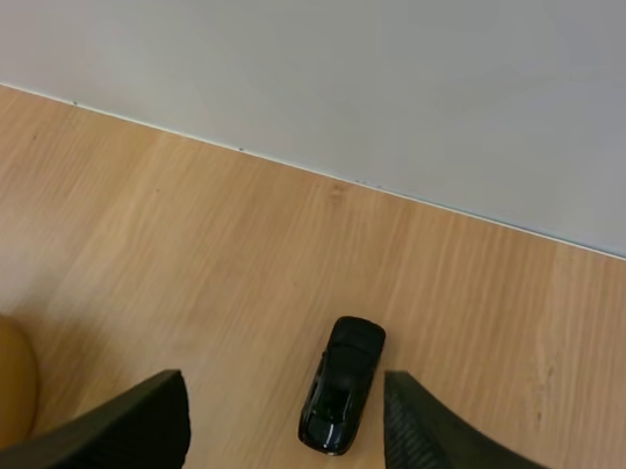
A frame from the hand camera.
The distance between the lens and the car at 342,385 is 0.212 meters.
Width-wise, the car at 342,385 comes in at 0.027 meters.
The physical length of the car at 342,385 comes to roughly 0.066 meters.
